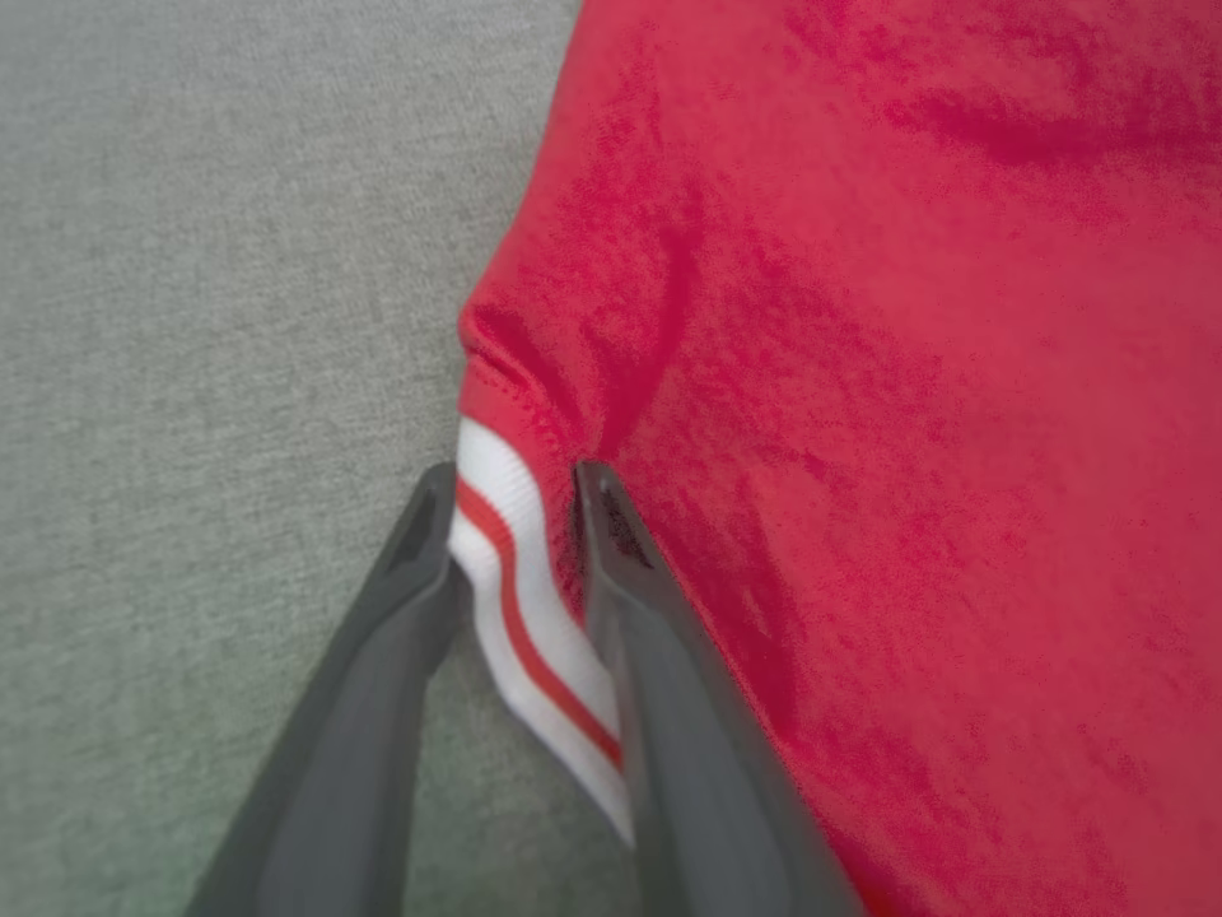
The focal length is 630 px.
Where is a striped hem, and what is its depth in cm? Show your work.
Position in the image: (539, 636)
Endpoints: (459, 435), (601, 809)
Apparent span = √((601 − 459)² + (809 − 435)²) = 400 px
Actual span ≈ 5.5 cm
Depth = focal length × actual span / apparent span = 630 × 5.5 / 400 = 8.7 cm
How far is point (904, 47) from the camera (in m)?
0.134
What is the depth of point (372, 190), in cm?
13.0
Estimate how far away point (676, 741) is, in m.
0.061
